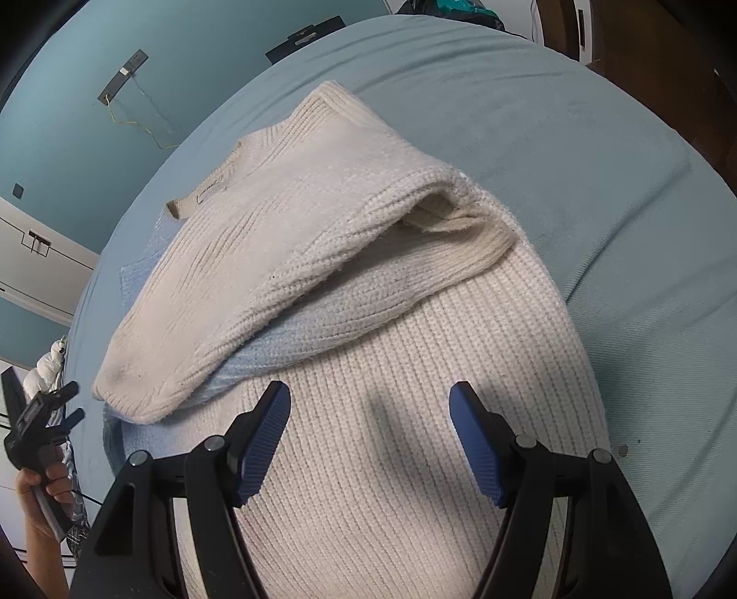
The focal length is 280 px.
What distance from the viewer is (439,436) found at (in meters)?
0.115

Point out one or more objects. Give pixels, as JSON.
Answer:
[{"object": "cream sleeve", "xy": [240, 277]}]

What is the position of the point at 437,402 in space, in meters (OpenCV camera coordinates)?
(0.032, 0.041, 0.121)

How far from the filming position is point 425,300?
13.8 cm

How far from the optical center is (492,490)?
2.49 inches

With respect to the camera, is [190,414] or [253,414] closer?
[253,414]

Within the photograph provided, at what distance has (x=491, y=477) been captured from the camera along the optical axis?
0.066m

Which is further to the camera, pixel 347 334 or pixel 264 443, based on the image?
pixel 347 334

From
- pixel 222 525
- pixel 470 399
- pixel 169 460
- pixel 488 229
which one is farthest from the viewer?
pixel 488 229

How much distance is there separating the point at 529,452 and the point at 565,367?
0.064m

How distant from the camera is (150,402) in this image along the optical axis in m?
0.153

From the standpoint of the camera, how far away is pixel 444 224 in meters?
0.130

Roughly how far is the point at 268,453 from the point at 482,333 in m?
0.103

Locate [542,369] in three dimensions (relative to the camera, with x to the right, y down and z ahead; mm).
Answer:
(81, 27, 111)

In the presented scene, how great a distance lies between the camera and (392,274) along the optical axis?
0.137m

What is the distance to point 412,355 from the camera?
132 millimetres

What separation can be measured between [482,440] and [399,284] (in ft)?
0.272

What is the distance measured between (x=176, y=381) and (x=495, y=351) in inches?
7.27
